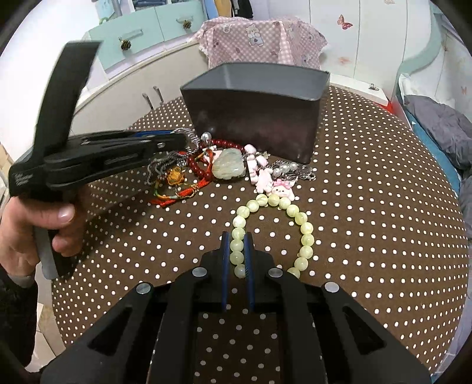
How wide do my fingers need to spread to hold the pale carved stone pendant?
About 28 mm.
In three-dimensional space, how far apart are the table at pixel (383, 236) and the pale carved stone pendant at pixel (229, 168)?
About 146 mm.
